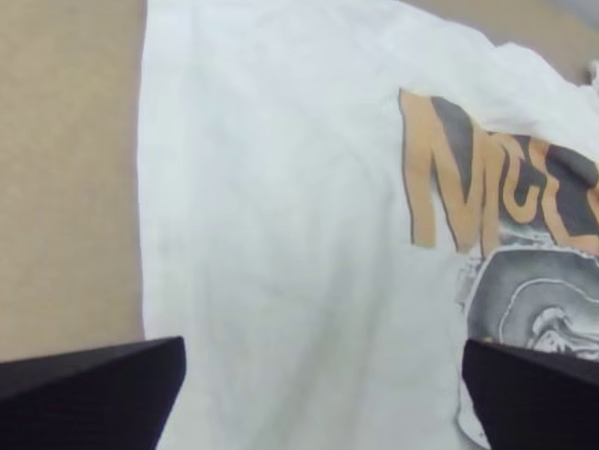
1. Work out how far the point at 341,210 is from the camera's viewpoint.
About 26.5 cm from the camera.
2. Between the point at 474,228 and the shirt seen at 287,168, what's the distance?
Roughly 12.6 cm in a straight line.
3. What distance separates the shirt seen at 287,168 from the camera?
26.4 cm.
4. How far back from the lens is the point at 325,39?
About 29.3 cm from the camera.
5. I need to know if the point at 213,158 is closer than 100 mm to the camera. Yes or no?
no
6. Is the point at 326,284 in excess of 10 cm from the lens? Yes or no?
yes
